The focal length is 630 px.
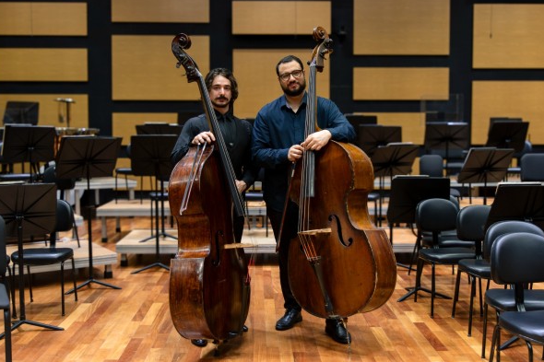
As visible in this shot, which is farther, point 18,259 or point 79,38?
point 79,38

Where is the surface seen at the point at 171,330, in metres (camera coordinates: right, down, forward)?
(-0.60, 0.89, 3.73)

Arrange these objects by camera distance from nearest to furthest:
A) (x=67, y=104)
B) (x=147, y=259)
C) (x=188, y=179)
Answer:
(x=188, y=179) < (x=147, y=259) < (x=67, y=104)

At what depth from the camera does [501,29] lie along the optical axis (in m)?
9.12

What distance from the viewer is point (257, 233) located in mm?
5992

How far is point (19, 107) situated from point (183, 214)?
261 inches

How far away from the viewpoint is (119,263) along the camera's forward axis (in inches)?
228

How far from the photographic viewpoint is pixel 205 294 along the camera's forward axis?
2.87 meters

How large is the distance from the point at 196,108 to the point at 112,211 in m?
3.18

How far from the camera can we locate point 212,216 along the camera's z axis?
9.73 ft

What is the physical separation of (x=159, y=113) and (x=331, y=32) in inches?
109

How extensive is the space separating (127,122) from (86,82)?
85 cm

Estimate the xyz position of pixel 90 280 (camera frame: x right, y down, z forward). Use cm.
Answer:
(-139, 76, 479)

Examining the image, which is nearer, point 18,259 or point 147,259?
point 18,259

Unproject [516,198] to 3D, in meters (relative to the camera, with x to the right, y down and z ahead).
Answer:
(1.36, 0.10, 3.47)

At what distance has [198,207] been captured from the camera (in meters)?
2.88

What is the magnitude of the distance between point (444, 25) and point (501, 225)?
6.50m

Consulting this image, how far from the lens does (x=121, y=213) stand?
6.54 metres

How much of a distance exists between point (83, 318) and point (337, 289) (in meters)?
1.84

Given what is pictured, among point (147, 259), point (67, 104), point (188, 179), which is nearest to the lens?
point (188, 179)

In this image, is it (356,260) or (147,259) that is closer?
(356,260)

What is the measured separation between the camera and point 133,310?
4176 millimetres

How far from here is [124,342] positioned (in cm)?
352
